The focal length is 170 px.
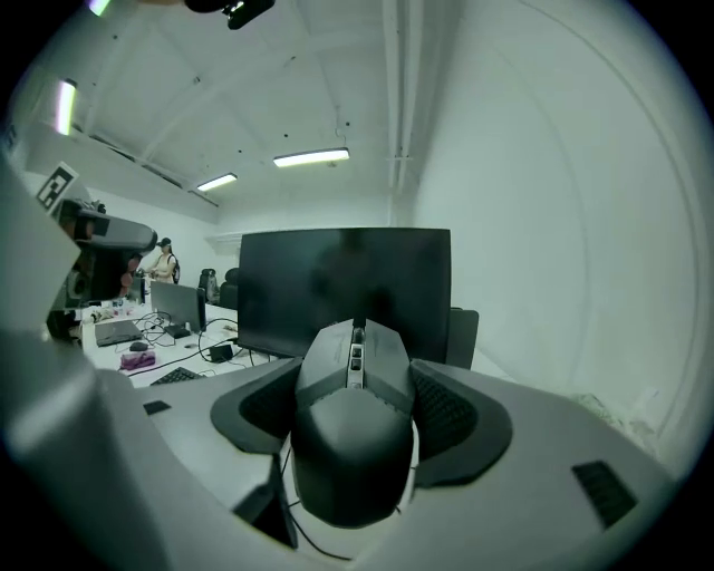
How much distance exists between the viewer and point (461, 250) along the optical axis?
1.123 metres

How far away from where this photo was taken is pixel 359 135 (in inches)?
87.31

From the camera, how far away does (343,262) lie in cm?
42.4

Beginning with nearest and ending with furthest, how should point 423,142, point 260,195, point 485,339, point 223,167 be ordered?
point 485,339
point 423,142
point 223,167
point 260,195

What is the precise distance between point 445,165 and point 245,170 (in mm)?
3993

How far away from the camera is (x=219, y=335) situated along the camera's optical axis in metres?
0.754

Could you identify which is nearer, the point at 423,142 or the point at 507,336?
the point at 507,336

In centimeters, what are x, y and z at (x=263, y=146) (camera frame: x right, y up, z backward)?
(-172.9, 251.9, -237.8)

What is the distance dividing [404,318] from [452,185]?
1.392m

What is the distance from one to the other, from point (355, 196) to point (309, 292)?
11.498ft

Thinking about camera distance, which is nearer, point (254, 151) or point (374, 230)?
point (374, 230)

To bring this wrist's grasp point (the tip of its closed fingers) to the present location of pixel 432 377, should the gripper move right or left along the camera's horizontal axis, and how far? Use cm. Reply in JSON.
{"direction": "right", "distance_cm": 4.2}

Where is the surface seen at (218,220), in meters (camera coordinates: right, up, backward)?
(-4.373, 1.967, -4.238)

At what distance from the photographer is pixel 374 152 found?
100.50 inches

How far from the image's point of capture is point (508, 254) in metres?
0.604

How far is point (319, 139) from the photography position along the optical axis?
232.8cm

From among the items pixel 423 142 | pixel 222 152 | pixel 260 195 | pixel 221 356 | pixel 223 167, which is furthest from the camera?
pixel 260 195

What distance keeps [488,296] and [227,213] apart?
613.6 cm

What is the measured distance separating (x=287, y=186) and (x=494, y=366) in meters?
4.733

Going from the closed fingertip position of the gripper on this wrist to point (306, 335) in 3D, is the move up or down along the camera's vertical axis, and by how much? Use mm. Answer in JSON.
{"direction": "down", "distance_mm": 90}

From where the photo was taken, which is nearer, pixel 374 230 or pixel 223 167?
pixel 374 230

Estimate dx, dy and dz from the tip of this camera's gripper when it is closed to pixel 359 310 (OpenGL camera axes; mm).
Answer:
(13, -16, -310)

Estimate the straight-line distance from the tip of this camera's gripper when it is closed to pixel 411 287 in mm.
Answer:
324

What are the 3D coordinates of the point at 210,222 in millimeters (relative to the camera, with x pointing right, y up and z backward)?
(-4527, 1860, -4061)

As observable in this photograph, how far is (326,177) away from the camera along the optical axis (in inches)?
133.46

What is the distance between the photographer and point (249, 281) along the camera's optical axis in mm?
469

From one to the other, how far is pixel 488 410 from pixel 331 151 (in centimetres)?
275.2
